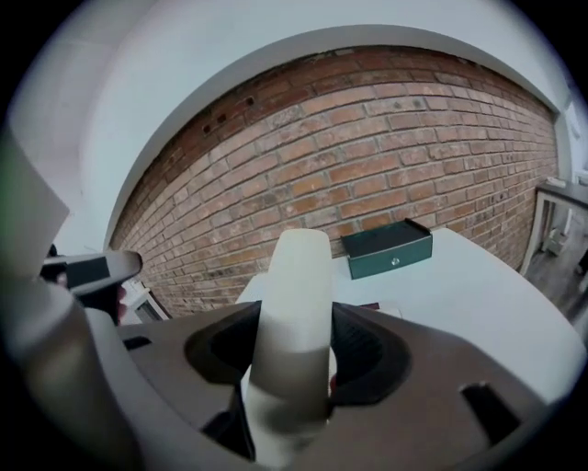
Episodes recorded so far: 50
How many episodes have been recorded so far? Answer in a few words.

50 episodes

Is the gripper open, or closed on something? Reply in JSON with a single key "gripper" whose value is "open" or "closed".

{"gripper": "closed"}

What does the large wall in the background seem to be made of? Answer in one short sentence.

It seems to be made of reddish-brown bricks.

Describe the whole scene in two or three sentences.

A wide-angle view shows a white table in a room, with a green box with a dark top resting on it near the wall. A long, pale object with a rounded end stands out in the foreground, with dark gripper parts on either side. More furniture is partly visible at the right edge.

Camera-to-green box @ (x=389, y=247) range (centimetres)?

roughly 32.6cm

